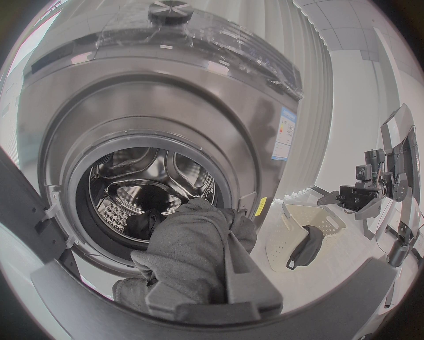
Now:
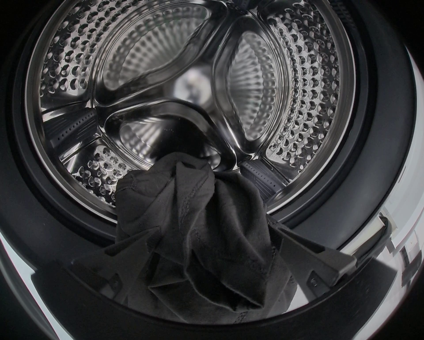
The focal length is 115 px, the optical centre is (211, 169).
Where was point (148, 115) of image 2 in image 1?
[131, 185]
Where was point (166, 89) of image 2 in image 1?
[139, 174]
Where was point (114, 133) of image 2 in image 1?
[112, 194]
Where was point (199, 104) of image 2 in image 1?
[159, 178]
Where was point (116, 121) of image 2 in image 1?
[113, 187]
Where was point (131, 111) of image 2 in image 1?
[122, 182]
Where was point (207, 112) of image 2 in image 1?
[164, 181]
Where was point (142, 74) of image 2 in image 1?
[126, 163]
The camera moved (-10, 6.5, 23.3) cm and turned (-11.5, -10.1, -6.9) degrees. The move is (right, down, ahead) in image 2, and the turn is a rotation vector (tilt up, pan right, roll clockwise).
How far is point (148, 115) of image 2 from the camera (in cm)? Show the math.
Same point in image 1: (131, 185)
Lens distortion: too large to triangulate
Depth by eye ≈ 23.1 cm
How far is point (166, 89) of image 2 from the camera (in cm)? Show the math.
Same point in image 1: (139, 174)
Lens distortion: too large to triangulate
Depth by eye ≈ 19.0 cm
